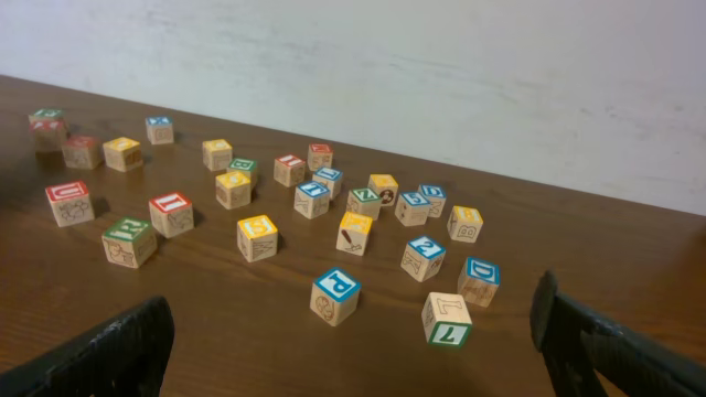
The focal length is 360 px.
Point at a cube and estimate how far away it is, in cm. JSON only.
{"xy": [447, 323], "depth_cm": 28.4}
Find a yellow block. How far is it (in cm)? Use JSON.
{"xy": [256, 226], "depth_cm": 34.4}
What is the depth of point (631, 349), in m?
0.066
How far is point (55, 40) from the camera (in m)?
0.608
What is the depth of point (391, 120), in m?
0.600
